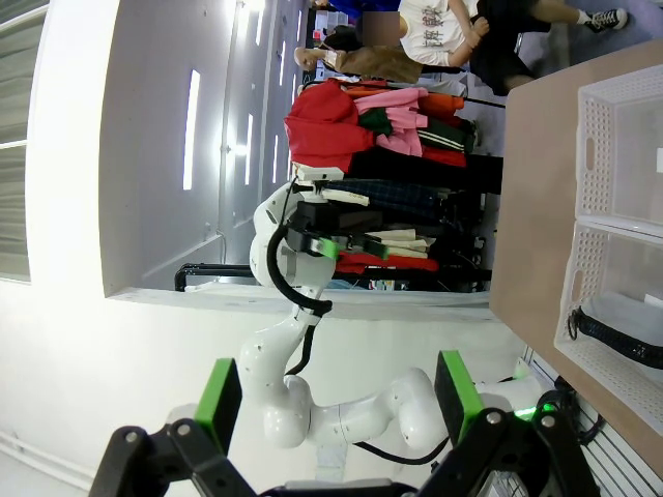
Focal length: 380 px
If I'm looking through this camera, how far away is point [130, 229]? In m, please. 2.115m
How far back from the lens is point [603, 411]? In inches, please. 18.1in
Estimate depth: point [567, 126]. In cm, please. 60.7cm
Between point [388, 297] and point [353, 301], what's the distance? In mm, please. 229mm
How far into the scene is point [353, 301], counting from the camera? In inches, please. 83.1in
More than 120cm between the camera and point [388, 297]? Yes
